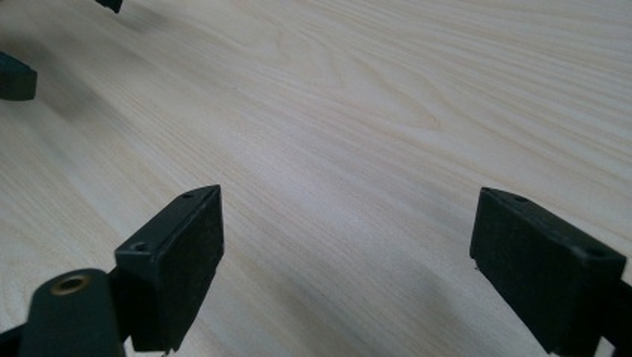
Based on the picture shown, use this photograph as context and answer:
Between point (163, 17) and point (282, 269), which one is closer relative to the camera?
point (282, 269)

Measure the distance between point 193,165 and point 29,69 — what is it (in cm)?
7.8

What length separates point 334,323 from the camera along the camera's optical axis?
0.114 m

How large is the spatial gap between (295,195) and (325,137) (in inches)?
1.36

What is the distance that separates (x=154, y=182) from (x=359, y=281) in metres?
0.104

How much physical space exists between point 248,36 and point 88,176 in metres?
0.123

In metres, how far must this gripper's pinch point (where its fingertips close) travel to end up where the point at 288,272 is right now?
0.038

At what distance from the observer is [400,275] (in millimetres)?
121

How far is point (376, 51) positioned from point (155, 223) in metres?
0.163

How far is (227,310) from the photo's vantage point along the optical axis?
119 mm

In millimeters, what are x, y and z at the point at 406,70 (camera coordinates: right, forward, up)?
(51, 180, 60)

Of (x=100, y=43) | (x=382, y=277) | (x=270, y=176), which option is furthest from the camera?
(x=100, y=43)

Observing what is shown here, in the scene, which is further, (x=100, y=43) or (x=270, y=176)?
(x=100, y=43)

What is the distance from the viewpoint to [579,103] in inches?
6.26

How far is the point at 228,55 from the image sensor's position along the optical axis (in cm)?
19.7

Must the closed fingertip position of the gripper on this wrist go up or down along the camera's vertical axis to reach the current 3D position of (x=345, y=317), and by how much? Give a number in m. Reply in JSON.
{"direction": "down", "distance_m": 0.043}

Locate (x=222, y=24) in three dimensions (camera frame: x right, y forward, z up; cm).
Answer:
(-6.2, 21.6, 10.3)

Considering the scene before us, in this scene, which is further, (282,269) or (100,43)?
(100,43)

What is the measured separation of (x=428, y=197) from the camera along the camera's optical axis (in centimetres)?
13.8

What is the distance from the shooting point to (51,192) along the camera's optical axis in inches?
6.05

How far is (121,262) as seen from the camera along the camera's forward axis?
61 mm

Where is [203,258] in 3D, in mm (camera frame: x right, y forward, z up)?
(-28, 82, -20)

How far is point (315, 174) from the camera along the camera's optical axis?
14.8 centimetres

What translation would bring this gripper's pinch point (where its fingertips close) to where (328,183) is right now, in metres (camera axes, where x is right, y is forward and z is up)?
(-0.003, 0.032, 0.004)

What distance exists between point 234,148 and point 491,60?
14.9cm

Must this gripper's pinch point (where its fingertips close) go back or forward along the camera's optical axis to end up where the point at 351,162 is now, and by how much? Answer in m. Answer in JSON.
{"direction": "forward", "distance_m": 0.037}

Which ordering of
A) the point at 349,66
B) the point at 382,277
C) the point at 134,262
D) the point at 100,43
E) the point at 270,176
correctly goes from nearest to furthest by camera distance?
1. the point at 134,262
2. the point at 382,277
3. the point at 270,176
4. the point at 349,66
5. the point at 100,43
